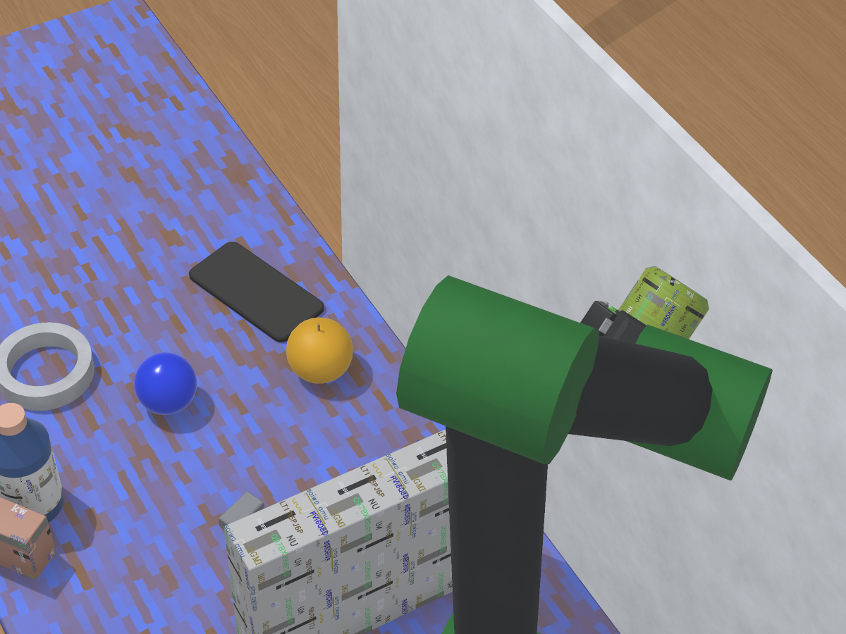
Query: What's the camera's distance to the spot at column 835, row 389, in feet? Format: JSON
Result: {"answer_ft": 5.4}
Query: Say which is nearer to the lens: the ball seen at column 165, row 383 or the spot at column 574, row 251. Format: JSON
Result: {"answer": "ball seen at column 165, row 383"}
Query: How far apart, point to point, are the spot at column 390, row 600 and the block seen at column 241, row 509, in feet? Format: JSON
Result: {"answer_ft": 0.6}
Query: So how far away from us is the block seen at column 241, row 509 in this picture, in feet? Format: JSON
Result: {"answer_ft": 5.3}
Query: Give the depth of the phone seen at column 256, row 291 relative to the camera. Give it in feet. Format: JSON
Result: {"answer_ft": 6.0}
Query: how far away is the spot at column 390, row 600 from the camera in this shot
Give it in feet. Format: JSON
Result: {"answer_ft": 5.0}
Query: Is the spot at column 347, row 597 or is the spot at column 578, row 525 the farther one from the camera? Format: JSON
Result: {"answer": "spot at column 578, row 525"}
